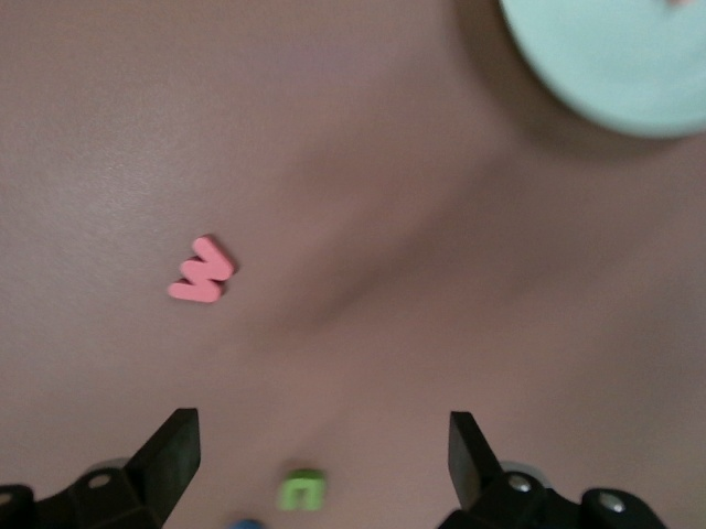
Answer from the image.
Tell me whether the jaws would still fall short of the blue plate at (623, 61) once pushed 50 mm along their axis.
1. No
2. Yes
2.
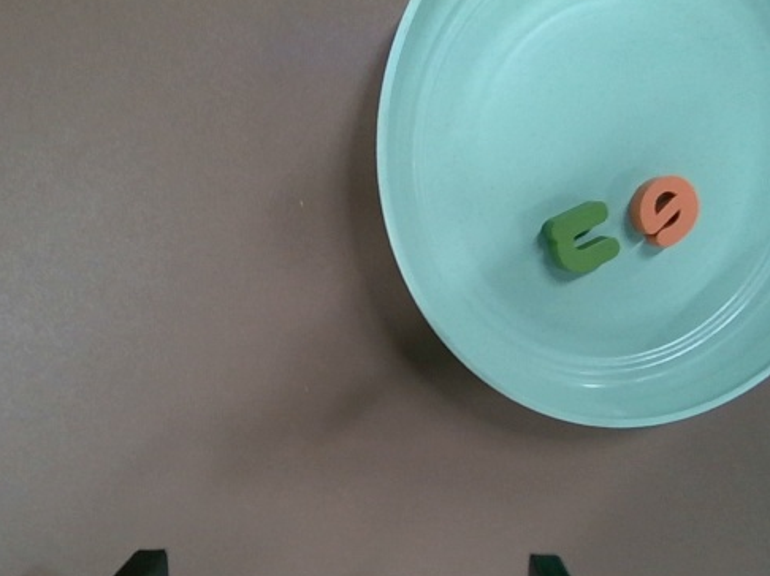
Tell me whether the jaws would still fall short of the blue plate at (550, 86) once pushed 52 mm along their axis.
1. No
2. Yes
2.
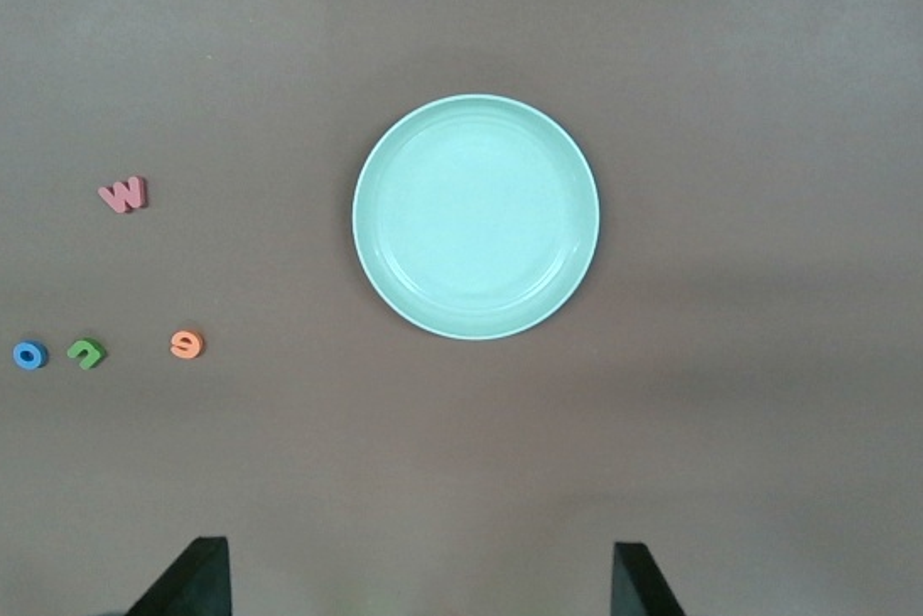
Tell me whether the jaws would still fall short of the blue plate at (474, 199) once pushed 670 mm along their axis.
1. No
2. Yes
1.
